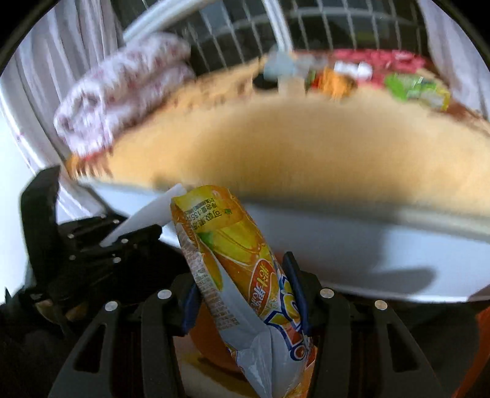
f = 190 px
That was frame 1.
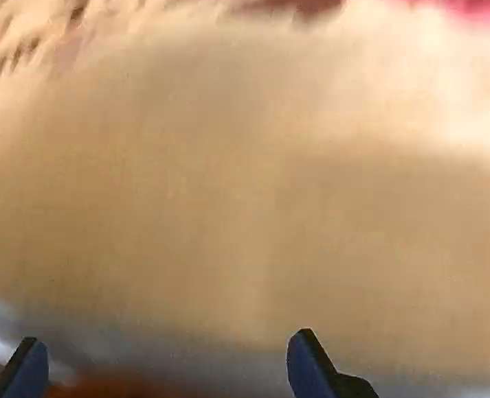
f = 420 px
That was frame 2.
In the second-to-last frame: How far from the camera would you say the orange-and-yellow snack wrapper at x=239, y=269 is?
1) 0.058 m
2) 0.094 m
2

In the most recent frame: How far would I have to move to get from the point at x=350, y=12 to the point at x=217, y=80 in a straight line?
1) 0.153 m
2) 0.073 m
1

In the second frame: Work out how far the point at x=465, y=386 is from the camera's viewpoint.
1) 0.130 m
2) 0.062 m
1

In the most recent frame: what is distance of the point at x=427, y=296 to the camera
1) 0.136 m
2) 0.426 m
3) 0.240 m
1

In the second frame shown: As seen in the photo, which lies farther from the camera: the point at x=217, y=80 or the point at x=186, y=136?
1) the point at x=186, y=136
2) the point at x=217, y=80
2

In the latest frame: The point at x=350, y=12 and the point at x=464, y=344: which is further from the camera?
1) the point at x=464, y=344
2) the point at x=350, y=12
2

